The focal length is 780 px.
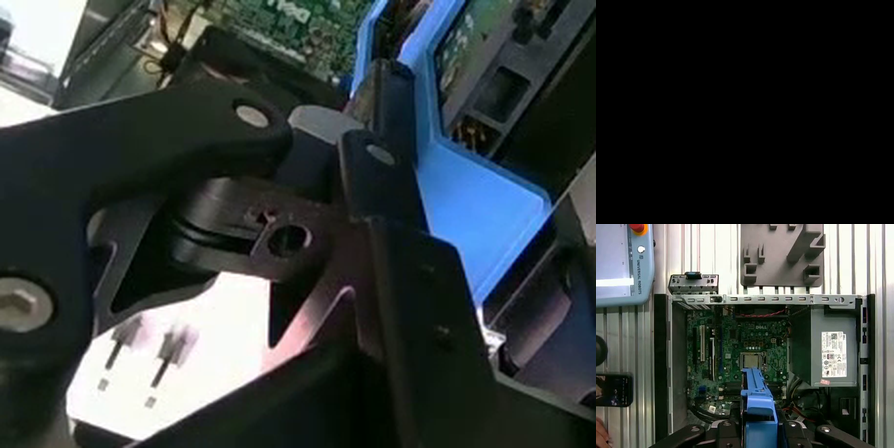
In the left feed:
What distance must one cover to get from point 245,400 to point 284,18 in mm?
391

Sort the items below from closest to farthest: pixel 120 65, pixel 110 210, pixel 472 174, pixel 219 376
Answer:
pixel 110 210 < pixel 472 174 < pixel 120 65 < pixel 219 376

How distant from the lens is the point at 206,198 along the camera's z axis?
10.4 centimetres

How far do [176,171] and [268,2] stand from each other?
363 mm

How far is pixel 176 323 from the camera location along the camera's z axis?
0.593m

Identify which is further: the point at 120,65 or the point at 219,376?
the point at 219,376

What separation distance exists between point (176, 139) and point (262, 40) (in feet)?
1.197

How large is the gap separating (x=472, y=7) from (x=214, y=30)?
0.259 meters

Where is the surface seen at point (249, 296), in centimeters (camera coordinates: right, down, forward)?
(-3.4, 5.2, 57.6)

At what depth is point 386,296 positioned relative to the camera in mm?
85

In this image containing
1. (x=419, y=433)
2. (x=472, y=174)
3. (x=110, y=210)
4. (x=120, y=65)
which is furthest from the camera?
(x=120, y=65)

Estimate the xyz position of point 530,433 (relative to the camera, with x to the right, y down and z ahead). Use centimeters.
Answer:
(2.6, 2.3, 8.4)

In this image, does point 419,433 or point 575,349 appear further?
point 575,349

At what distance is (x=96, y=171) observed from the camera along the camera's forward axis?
89 mm

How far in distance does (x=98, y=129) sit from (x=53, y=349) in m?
0.035

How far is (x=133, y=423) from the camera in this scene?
66.5cm

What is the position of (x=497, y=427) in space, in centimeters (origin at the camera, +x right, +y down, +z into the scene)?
(1.9, 2.0, 7.4)

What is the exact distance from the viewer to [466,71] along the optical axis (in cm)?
13.9

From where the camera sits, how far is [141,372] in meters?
0.628

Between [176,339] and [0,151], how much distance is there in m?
0.523

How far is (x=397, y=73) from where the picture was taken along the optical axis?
0.152 meters

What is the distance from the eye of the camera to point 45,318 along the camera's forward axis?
71 millimetres

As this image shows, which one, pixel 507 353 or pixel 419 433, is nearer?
pixel 419 433
